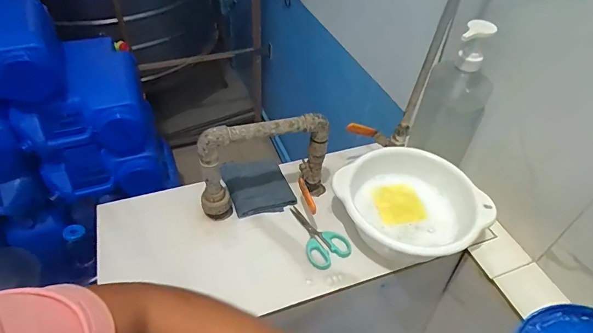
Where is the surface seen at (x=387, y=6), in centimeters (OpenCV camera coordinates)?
(36.8, -65.0, 154.4)

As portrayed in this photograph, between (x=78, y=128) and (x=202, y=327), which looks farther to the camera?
(x=78, y=128)

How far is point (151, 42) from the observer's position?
163.1 cm

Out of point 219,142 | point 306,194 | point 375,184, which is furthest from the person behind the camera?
point 375,184

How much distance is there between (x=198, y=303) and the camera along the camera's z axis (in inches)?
13.75

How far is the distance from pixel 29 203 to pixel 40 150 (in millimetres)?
183

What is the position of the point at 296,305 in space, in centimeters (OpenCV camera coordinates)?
(0.0, 19.4, 53.0)

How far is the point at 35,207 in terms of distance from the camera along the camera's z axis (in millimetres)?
1124

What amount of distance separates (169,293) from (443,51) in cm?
60.8

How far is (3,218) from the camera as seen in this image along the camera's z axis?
3.697 feet

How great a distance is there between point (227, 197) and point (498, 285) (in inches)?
17.02

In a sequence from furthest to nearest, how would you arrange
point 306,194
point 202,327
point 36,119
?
point 36,119 → point 306,194 → point 202,327

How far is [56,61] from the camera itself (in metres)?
0.940

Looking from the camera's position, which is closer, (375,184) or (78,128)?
(375,184)

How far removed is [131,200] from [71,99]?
534mm

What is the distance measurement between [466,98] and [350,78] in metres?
1.246

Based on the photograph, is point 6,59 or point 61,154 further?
point 61,154

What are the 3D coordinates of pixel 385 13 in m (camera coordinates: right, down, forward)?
(0.363, -0.621, 1.550)

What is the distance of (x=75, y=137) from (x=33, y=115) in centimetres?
11.2

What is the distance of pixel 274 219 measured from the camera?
626 mm

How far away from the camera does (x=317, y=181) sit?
0.648 meters

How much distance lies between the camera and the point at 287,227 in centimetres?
61.5

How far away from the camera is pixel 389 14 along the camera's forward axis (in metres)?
1.531
